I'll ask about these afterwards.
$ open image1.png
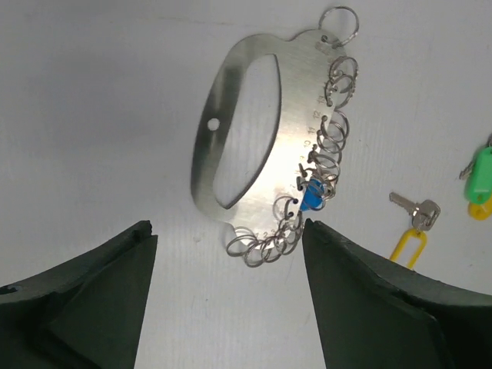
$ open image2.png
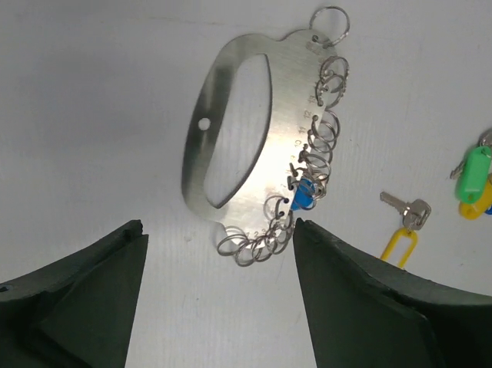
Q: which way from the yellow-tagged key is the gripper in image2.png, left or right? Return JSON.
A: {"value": "left"}
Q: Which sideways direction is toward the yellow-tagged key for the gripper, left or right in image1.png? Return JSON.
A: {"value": "right"}
